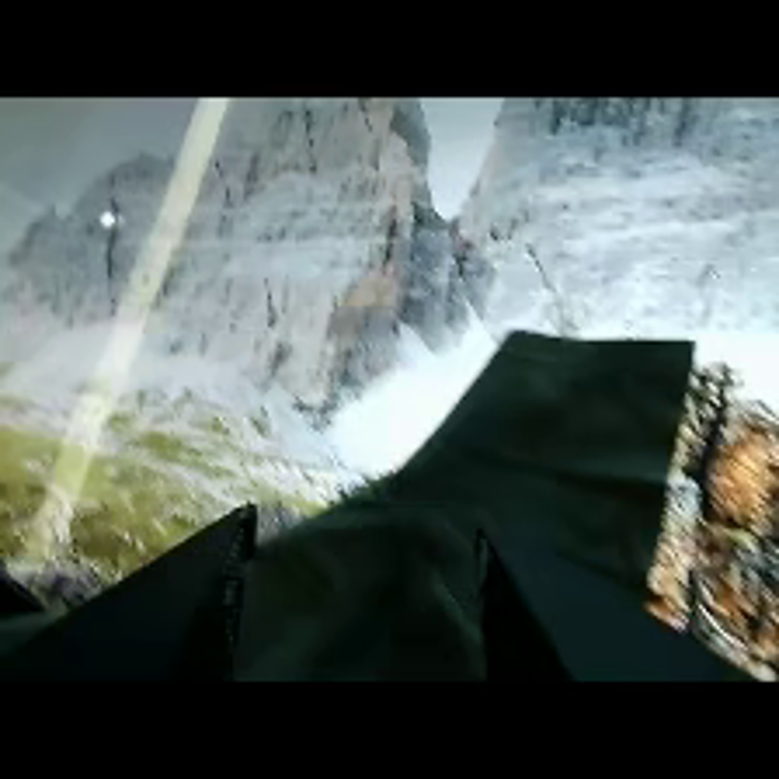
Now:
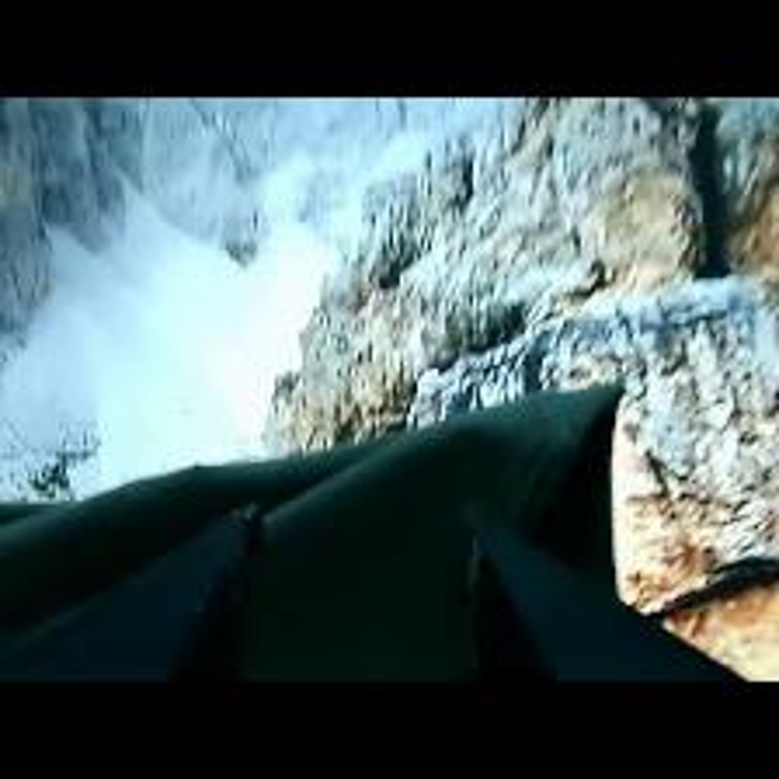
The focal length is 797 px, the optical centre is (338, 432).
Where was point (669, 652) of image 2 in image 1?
on the gripper
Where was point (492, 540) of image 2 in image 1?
on the gripper
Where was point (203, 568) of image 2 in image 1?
on the gripper
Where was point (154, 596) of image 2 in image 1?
on the gripper
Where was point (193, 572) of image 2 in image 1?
on the gripper
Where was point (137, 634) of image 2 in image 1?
on the gripper
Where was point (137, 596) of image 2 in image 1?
on the gripper
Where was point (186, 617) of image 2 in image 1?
on the gripper
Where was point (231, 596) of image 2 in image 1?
on the gripper
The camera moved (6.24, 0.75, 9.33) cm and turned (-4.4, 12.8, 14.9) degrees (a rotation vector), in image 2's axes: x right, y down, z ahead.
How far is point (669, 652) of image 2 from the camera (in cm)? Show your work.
Match in image 1: it moves with the camera, so can't triangulate
Depth by eye ≈ 10.0 cm
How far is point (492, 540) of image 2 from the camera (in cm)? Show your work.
Match in image 1: it moves with the camera, so can't triangulate
Depth by eye ≈ 14.2 cm
